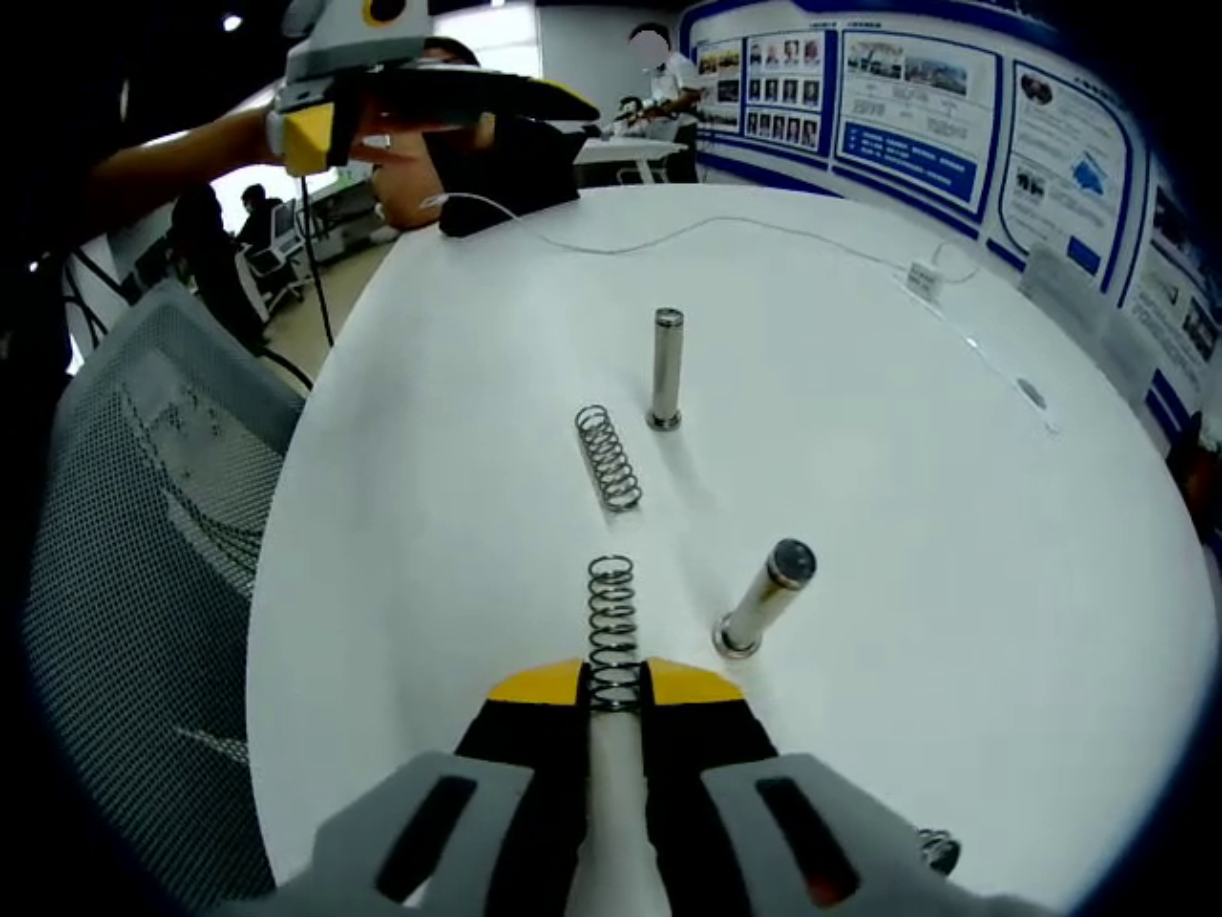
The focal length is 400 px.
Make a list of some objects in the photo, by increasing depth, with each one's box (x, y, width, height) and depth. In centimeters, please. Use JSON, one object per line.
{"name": "silver metal pin", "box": [712, 539, 105, 120], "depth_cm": 8.0}
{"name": "silver metal pin", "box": [647, 308, 37, 124], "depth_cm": 14.7}
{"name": "white power adapter", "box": [907, 260, 36, 44], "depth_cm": 29.7}

